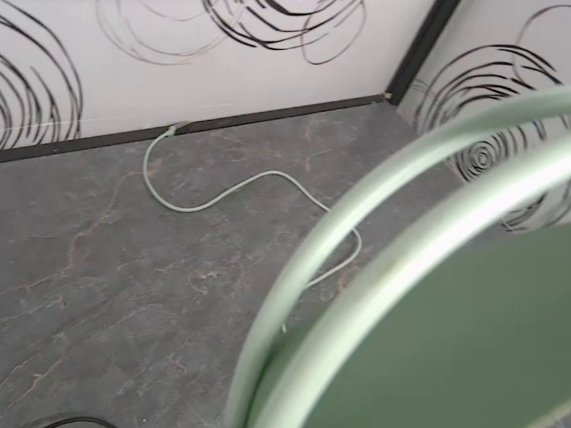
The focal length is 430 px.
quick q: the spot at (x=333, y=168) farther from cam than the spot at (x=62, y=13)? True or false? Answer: true
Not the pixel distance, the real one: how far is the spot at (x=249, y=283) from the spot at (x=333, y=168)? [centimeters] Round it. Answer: 26
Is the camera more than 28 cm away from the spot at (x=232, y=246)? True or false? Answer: true
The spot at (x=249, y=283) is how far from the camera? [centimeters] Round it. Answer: 52
